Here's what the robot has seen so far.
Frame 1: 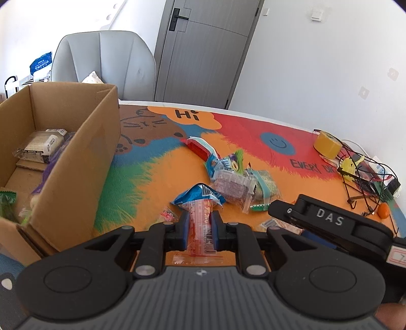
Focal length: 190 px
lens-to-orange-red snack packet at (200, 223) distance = 13 centimeters
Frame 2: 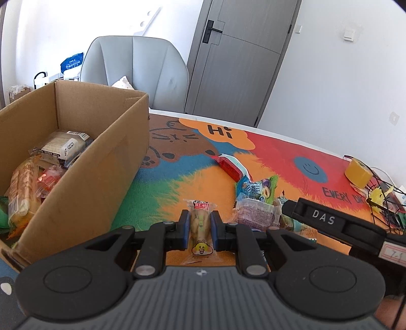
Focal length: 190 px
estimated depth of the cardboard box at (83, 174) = 9 centimeters
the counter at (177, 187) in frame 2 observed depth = 23 centimeters
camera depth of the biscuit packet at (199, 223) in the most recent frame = 14 centimeters
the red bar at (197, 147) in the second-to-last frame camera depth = 29 centimeters
